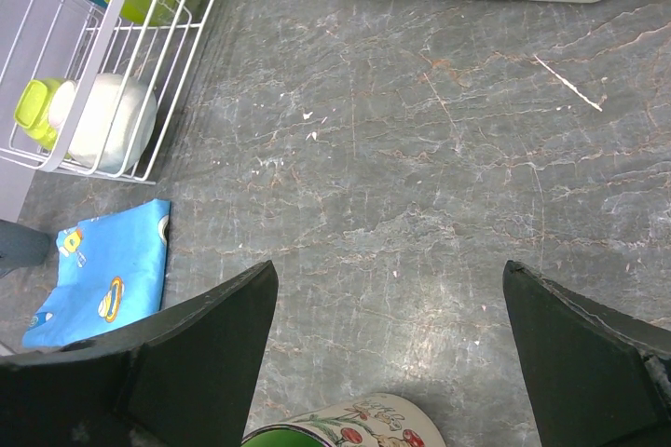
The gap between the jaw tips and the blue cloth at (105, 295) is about forty-three centimetres.
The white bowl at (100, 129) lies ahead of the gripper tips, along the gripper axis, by twenty-six centimetres.
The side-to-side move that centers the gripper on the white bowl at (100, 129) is thirty centimetres left.
